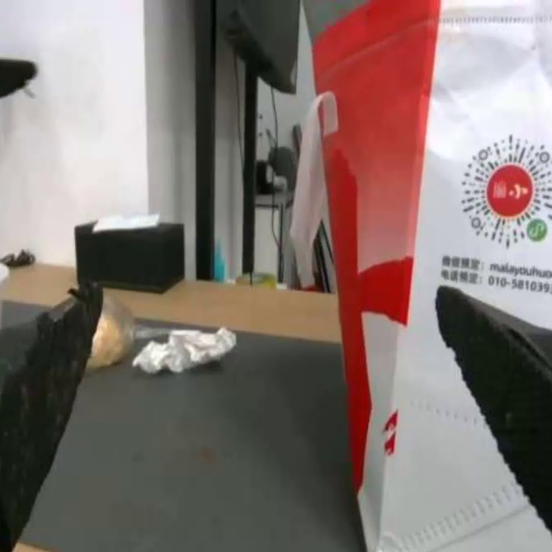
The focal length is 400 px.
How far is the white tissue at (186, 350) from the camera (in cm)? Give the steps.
Real size ≈ 11.9 cm
Opposite edges: (141, 352), (231, 349)
Size in the image = sqrt((231 - 141)^2 + (352 - 349)^2) = 90 px
Depth = focal length * real size / size in the image = 400 * 11.9 / 90 = 52.9 cm
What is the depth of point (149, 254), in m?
0.84
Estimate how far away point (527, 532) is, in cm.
22.0
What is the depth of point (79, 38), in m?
0.93
